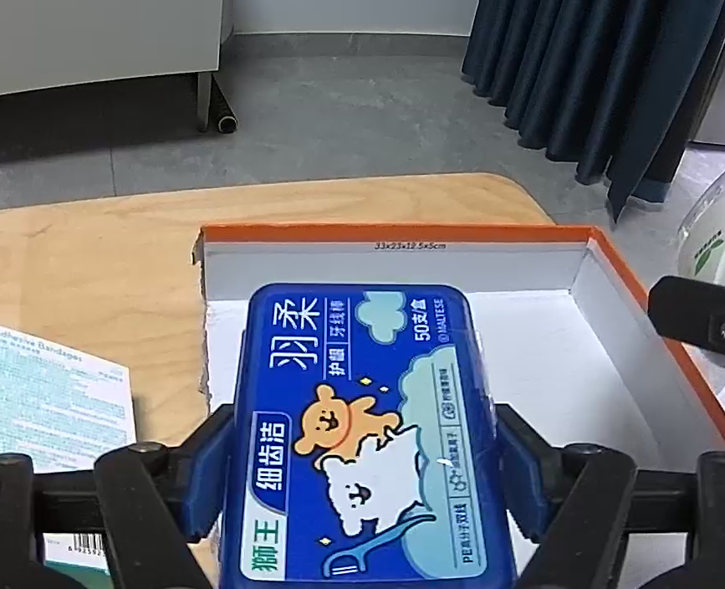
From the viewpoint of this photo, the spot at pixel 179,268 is thirty-five centimetres away.
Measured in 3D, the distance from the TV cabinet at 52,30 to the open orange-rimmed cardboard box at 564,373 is ninety-three centimetres.
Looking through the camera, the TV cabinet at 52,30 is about eighty-five centimetres away.
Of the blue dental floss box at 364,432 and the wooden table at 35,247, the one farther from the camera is the wooden table.
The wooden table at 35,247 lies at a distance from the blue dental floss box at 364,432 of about thirty centimetres.
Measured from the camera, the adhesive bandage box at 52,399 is twenty-two centimetres away.
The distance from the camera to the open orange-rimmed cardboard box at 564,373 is thirty-three centimetres.
